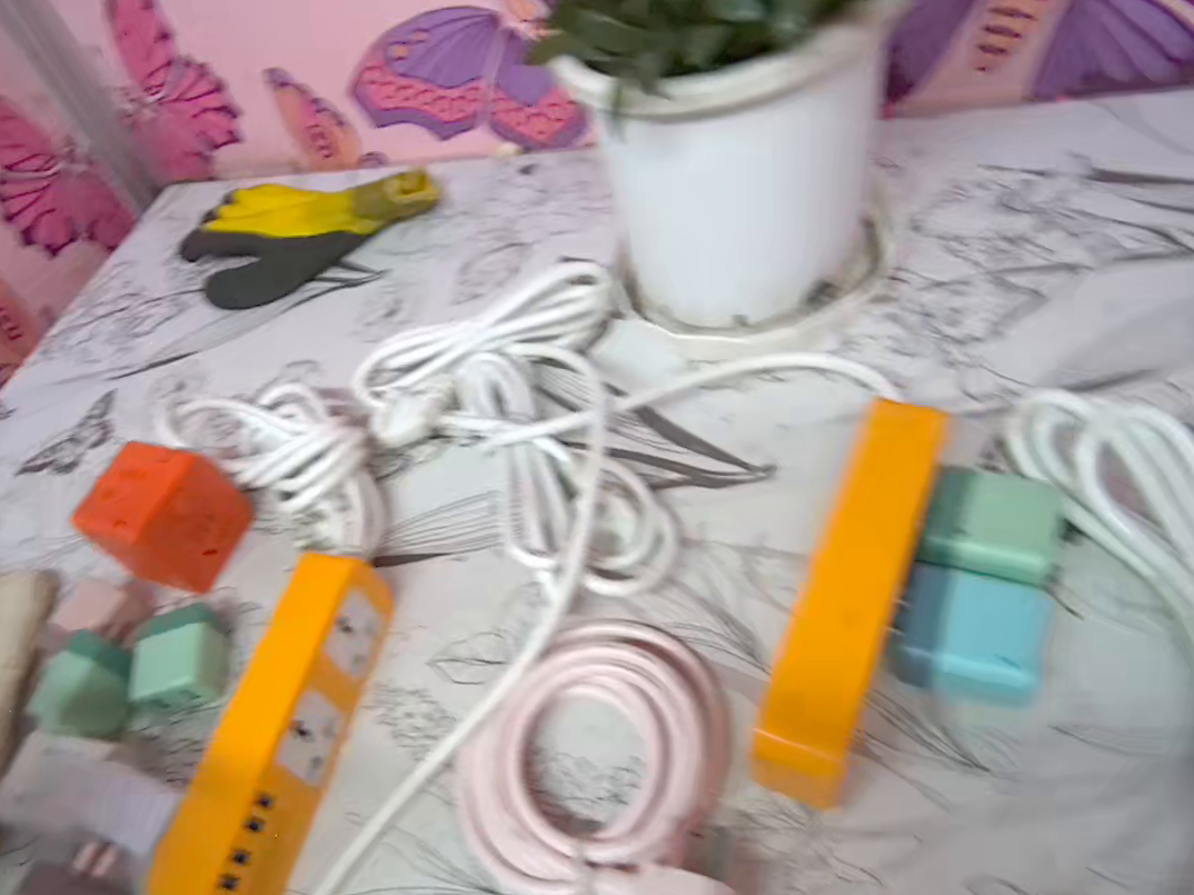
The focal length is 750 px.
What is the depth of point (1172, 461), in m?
0.283
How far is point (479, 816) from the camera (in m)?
0.322
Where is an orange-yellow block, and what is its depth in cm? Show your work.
Location: (865, 553)
Edges: (786, 794), (907, 403)
Span in the image = sqrt((907 - 786)^2 + (794 - 403)^2) = 409 px
Physical span: about 15.8 cm
Distance from the camera = focal length * physical span / span in the image = 750 * 15.8 / 409 = 29.0 cm
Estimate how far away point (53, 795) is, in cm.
36.0
